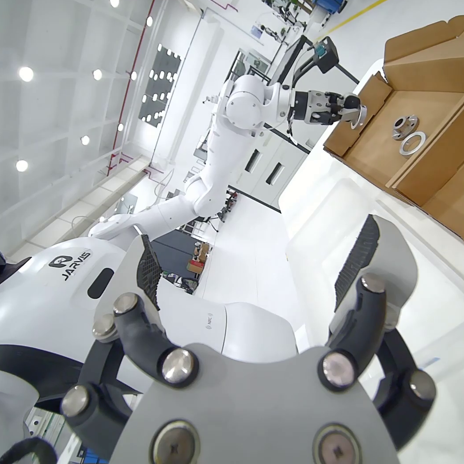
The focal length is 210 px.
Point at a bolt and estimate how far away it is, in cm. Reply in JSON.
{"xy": [75, 400], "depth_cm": 5.4}
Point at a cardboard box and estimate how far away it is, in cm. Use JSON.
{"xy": [433, 66], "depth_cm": 35.0}
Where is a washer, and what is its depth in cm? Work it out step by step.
Pixel: (419, 134)
Endpoints: (401, 154), (423, 132)
Apparent span = sqrt((423 - 401)**2 + (154 - 132)**2) = 31 px
Actual span ~ 5.2 cm
Depth = focal length * actual span / apparent span = 210 * 5.2 / 31 = 35.2 cm
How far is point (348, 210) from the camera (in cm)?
43.3
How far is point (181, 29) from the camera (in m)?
5.054
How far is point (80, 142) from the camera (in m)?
4.901
